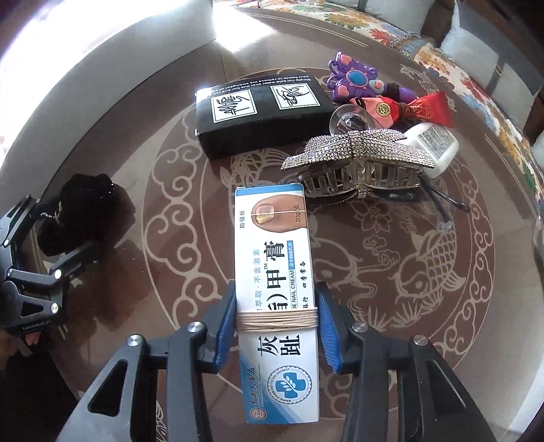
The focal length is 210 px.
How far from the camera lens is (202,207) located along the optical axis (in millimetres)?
145

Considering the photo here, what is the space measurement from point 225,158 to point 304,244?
98mm

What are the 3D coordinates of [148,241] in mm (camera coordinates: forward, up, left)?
(139, -6, 96)

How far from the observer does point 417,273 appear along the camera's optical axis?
0.433ft

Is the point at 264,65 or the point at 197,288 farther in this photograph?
the point at 264,65

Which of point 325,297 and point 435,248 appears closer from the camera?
point 325,297

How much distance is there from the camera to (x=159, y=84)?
19.3 cm

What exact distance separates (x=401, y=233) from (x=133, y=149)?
254 mm

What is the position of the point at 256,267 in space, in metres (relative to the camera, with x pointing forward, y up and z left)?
(0.105, -0.017, 0.010)

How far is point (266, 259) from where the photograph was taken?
0.106m

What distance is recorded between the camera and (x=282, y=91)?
0.436 ft

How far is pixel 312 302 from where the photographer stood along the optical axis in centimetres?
9.7

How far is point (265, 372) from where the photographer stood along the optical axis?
3.34 inches

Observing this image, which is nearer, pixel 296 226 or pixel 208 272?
pixel 296 226

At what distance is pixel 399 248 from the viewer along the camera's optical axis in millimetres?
137

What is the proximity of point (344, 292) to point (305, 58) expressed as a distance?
276 mm

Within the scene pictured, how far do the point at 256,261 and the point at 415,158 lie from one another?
10.4cm

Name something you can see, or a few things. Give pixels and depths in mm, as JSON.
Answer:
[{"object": "white-and-blue nail cream box", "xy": [277, 289], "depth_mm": 100}, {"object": "purple butterfly toy", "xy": [353, 77], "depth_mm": 152}, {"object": "black carton", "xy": [262, 115], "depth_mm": 127}, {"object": "rhinestone hair clip", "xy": [357, 162], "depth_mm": 108}]
